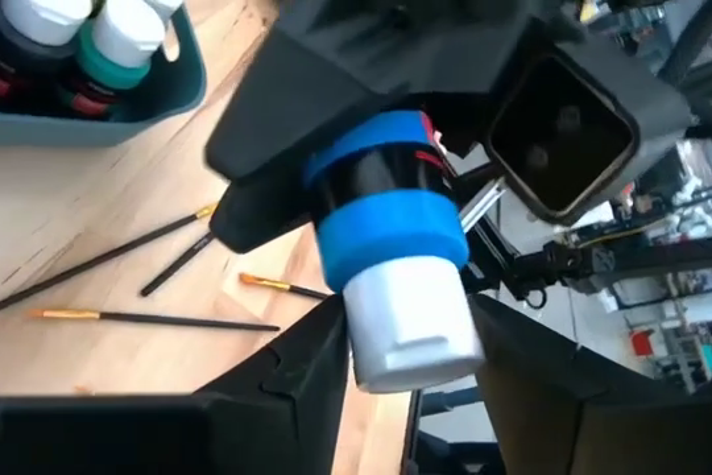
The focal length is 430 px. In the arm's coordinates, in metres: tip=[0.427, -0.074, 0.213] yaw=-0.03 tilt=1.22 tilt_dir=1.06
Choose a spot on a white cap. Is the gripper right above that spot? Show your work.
White cap: pixel (412, 321)
Spot straight below the gripper: (66, 431)
Gap right in the image ≈ -0.017 m (measured parallel to the ground, though from here the point appears right of the landing spot)
Gap up in the image ≈ -0.011 m (measured parallel to the ground, though from here the point appears above the landing spot)
Image right, in the arm's axes = (cos(yaw), sin(yaw)) = (cos(-0.03), sin(-0.03)) = (1.000, -0.030)
Image up, in the arm's axes = (-sin(yaw), cos(yaw)) = (0.030, 1.000)
Move = gap right × image right + gap up × image up = -0.017 × (1.000, -0.030) + (-0.011) × (0.030, 1.000) = (-0.017, -0.010) m
Target = tip + move = (0.427, -0.074) + (-0.017, -0.010) = (0.410, -0.084) m
Distance to move = √((-0.017)² + (-0.010)²) = 0.01972 m
Lined up (within 0.02 m)? 0.01972 < 0.02, so yes
